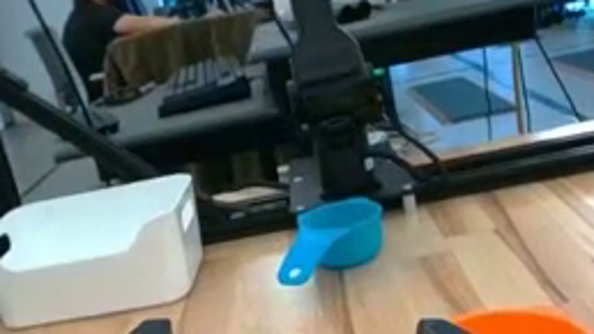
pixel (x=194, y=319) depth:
60.3 cm
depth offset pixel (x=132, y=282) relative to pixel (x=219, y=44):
-106.7 cm
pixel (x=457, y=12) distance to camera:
114.0 cm
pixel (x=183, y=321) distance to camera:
60.3 cm
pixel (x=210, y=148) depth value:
112.0 cm
